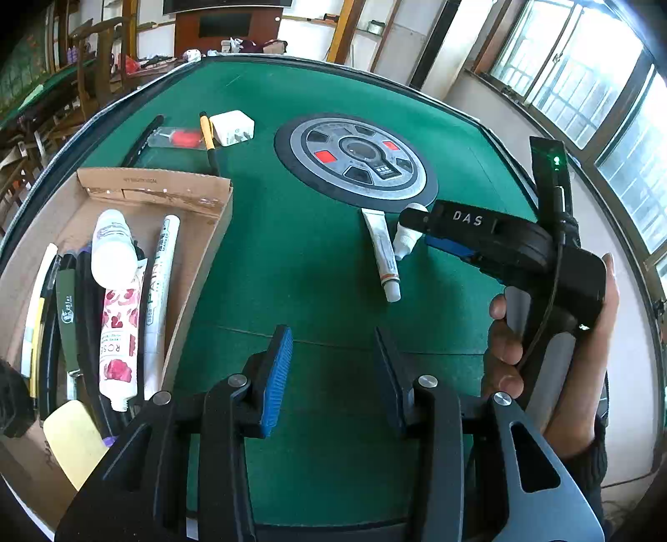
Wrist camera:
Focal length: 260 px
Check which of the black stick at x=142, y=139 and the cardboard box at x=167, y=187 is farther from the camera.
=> The black stick.
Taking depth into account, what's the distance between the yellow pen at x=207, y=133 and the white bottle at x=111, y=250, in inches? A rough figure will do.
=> 7 inches.
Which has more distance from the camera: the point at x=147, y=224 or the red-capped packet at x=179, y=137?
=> The red-capped packet at x=179, y=137.
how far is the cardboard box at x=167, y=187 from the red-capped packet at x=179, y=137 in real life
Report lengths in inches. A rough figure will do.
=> 5 inches.
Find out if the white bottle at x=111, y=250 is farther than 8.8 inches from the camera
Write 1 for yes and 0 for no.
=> 0
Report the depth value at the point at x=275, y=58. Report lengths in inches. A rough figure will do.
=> 19 inches.
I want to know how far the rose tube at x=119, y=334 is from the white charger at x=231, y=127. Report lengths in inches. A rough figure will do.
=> 10 inches.
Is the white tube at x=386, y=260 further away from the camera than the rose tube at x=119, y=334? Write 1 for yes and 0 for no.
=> 1
